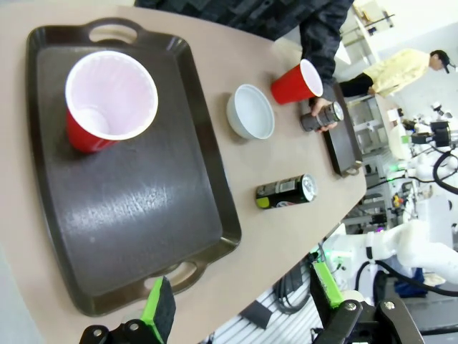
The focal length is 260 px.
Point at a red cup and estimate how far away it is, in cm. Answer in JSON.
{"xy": [301, 84], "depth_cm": 56.0}
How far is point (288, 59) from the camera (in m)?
0.78
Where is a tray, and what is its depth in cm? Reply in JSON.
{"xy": [134, 209], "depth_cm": 35.8}
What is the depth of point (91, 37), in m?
0.34
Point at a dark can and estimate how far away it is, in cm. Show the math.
Position in the image: (296, 190)
Edges: (282, 180), (289, 205)
Size in pixels = √((289 − 282)² + (205 − 180)²) = 26 px
True size ≈ 4.7 cm
Distance from the camera = focal length × true size / size in pixels = 260 × 4.7 / 26 = 47.0 cm
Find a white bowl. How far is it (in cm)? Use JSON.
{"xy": [250, 112], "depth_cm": 56.0}
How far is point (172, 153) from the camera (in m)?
0.42
